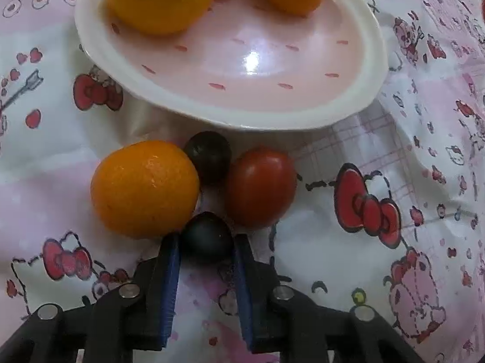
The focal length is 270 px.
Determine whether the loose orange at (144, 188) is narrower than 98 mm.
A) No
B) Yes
B) Yes

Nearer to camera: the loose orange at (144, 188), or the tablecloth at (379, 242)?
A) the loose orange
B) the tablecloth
A) the loose orange

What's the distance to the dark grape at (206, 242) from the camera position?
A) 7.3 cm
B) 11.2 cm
B) 11.2 cm

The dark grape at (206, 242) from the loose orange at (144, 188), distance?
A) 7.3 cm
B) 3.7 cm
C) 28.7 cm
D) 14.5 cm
B) 3.7 cm

